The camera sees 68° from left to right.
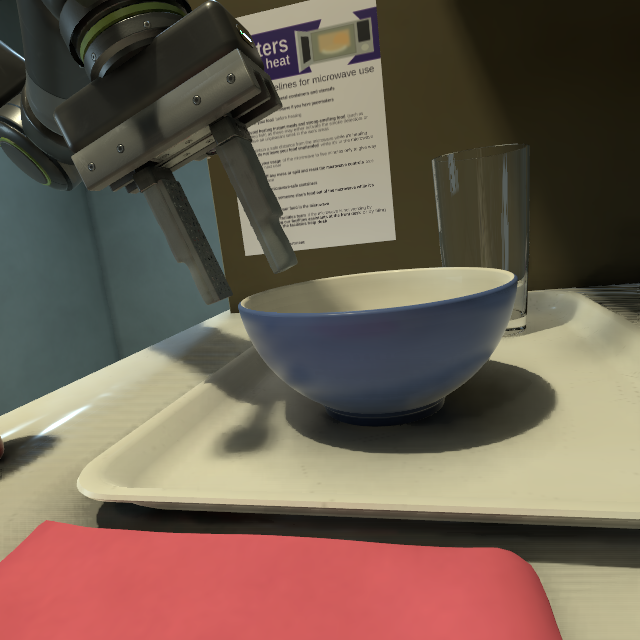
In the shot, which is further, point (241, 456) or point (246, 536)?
point (241, 456)

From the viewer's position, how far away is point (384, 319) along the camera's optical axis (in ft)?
0.637

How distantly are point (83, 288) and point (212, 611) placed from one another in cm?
320.0

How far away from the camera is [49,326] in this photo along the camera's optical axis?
2697 mm

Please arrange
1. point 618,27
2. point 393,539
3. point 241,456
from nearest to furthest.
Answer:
point 393,539
point 241,456
point 618,27

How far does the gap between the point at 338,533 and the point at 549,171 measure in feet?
1.744

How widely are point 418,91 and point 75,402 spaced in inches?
19.69

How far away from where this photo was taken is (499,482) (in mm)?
184

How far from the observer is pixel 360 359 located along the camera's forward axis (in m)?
0.203

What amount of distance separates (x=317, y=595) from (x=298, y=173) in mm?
563

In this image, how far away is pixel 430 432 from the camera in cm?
23.3

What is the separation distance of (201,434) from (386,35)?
52.5 cm

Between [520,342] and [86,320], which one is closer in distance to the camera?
[520,342]

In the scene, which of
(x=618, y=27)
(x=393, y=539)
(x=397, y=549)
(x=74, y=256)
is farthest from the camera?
(x=74, y=256)

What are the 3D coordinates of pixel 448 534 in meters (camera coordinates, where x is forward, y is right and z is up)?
(0.162, 0.044, -0.073)

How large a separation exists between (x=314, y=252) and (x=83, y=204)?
2880 mm

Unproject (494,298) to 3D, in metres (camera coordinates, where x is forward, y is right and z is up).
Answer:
(0.209, 0.077, 0.009)

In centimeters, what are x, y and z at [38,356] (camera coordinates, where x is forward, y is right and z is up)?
(261.0, -154.1, -20.0)

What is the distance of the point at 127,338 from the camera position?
3210 millimetres

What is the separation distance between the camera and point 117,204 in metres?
3.017

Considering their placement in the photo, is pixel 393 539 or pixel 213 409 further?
pixel 213 409

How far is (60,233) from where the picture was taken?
9.257 ft

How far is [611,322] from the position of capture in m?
0.341
